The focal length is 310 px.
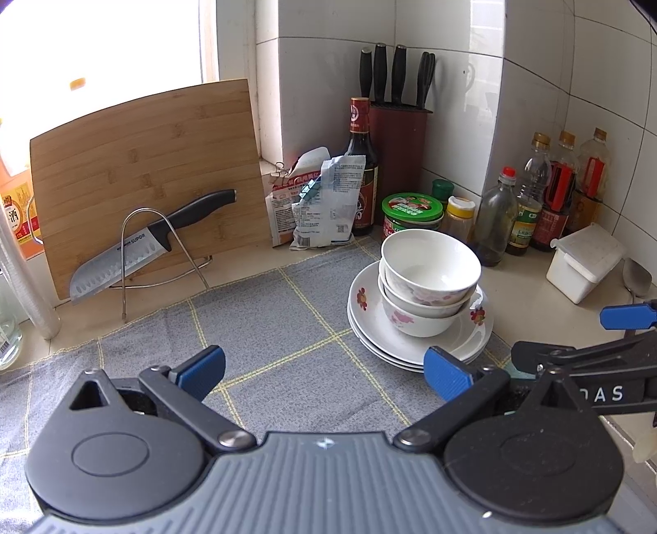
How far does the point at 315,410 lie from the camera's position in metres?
0.296

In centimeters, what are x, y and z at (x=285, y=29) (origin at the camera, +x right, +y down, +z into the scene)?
(-6.6, -40.6, 38.5)

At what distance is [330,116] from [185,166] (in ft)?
0.945

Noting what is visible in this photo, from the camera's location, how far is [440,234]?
348 millimetres

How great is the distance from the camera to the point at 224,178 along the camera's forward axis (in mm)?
406

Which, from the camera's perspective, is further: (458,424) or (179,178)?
(179,178)

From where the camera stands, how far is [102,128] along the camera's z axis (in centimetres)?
30.8

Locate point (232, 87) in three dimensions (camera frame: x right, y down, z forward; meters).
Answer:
(-0.135, -0.273, 0.373)

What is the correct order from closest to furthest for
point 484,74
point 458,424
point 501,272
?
point 458,424, point 484,74, point 501,272

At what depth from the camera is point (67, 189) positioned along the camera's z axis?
0.306m

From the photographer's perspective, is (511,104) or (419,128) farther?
(419,128)

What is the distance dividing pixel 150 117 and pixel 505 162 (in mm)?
570

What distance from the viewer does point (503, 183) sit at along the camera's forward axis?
0.413 metres

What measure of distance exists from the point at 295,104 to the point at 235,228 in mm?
248

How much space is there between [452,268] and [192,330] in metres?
0.337

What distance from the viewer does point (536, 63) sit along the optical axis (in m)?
0.357

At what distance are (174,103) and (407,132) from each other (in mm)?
383

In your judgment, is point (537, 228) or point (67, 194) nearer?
point (67, 194)

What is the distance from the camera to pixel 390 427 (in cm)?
27.8

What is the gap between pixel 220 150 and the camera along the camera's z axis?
39.2 cm

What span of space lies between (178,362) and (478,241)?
496 millimetres

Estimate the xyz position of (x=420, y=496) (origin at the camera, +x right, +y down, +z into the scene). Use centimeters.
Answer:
(1.6, 3.7, 4.0)

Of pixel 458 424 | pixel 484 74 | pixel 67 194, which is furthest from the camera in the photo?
pixel 484 74
